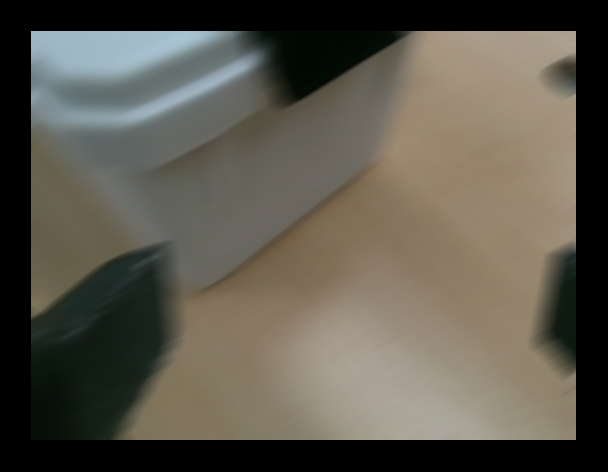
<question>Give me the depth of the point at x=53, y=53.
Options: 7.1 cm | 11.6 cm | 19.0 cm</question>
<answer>11.6 cm</answer>
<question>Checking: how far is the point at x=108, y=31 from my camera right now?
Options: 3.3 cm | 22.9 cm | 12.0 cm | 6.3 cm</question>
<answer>12.0 cm</answer>
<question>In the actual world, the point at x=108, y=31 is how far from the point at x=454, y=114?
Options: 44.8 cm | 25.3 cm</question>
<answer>25.3 cm</answer>
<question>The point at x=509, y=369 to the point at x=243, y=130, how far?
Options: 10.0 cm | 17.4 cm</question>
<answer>17.4 cm</answer>
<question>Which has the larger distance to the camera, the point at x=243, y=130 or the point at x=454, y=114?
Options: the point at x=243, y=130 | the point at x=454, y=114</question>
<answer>the point at x=454, y=114</answer>
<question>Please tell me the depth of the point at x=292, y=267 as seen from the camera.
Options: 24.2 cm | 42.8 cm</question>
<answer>24.2 cm</answer>
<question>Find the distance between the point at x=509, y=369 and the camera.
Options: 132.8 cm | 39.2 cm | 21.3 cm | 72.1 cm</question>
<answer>21.3 cm</answer>
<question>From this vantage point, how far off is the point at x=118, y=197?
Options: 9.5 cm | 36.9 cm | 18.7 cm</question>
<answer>18.7 cm</answer>
